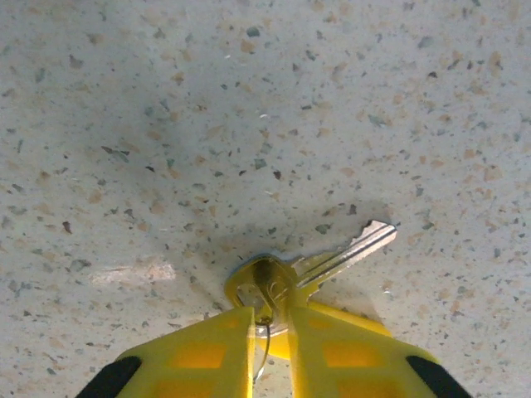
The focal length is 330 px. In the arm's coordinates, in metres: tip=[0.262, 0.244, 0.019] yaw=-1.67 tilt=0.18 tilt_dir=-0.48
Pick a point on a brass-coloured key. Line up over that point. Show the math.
Brass-coloured key: pixel (268, 279)
Spot straight below the gripper: (269, 306)
Gap right in the picture ≈ -0.001 m
Gap up in the picture ≈ 0.010 m
Picture right, in the arm's axes = (cos(yaw), sin(yaw)) = (cos(-1.67), sin(-1.67)) = (-0.099, -0.995)
Picture up, in the arm's axes = (-sin(yaw), cos(yaw)) = (0.995, -0.099)
Move = gap right · picture right + gap up · picture up = -0.001 · (-0.099, -0.995) + 0.010 · (0.995, -0.099) = (0.010, 0.000) m
Goal = tip + move = (0.262, 0.244) + (0.010, 0.000) = (0.272, 0.244) m
Distance to move = √(0.010² + 0.000²) = 0.010 m
Lined up already (within 0.02 m)? 0.010 < 0.02, so yes
